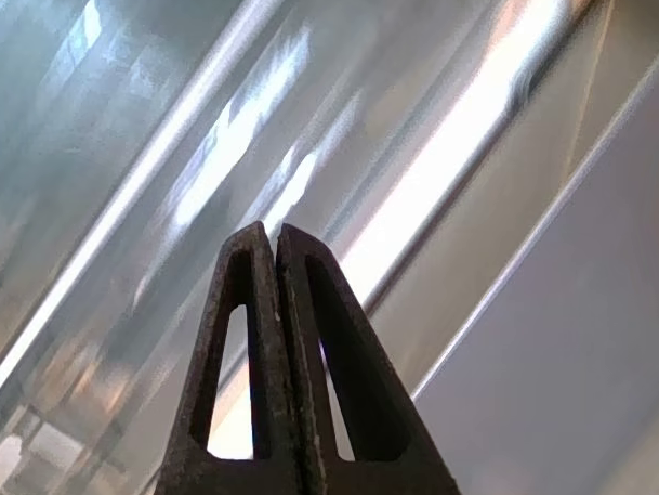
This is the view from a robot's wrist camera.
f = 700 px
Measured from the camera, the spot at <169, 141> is 34.5 cm away.
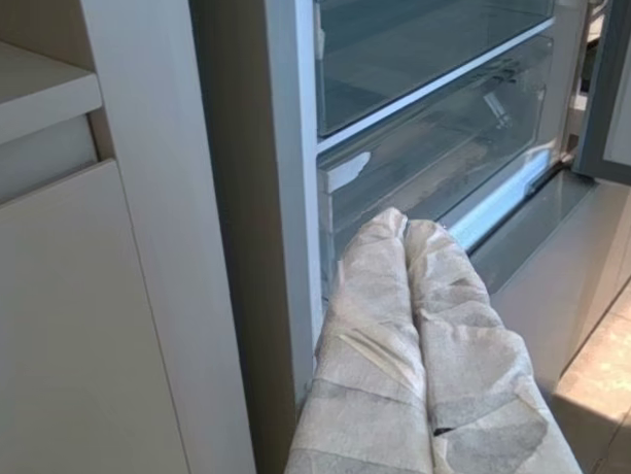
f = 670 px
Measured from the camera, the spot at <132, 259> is 39.7 cm away.
